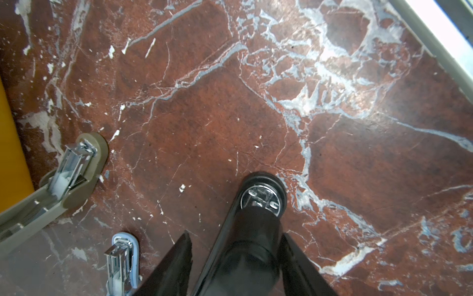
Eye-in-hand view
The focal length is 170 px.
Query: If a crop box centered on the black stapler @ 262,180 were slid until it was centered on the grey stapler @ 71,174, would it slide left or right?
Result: Left.
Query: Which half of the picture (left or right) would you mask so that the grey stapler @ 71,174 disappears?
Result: Left.
